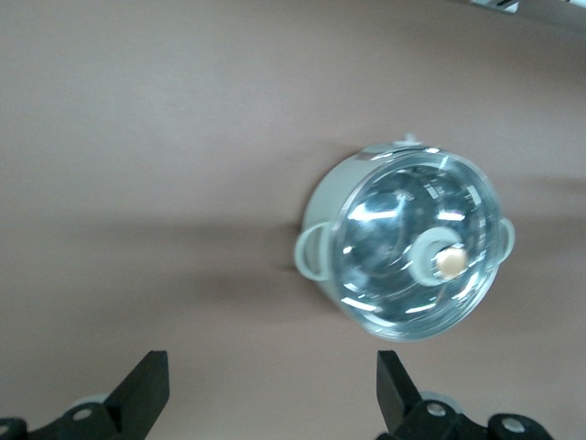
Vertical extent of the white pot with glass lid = 7 in
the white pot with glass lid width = 11 in
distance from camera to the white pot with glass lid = 22 in
